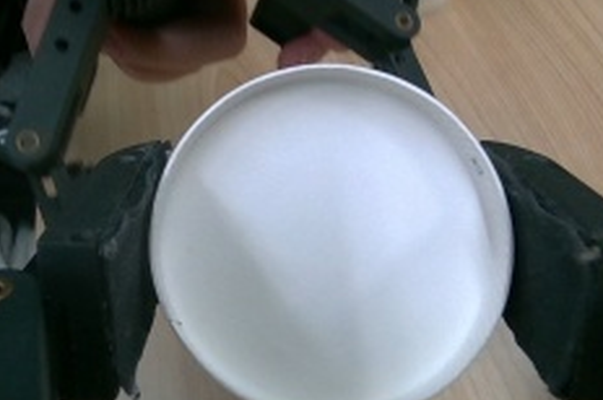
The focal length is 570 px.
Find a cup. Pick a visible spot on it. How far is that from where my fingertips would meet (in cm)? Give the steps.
Where the fingertips would meet: pixel (319, 185), depth: about 11.2 cm
Cup: pixel (331, 229), depth: about 8.2 cm
Forward = object depth - fingertip depth = 8.2 - 11.2 = -3.0 cm
Right of the fingertips: about -0.1 cm
Down from the fingertips: about 0.5 cm
Straight-line distance = sqrt(forward^2 + right^2 + down^2) = sqrt((-3.0)^2 + (-0.1)^2 + 0.5^2) = 3.0 cm
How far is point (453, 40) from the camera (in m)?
0.341
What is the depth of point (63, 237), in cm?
6.8
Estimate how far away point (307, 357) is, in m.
0.080
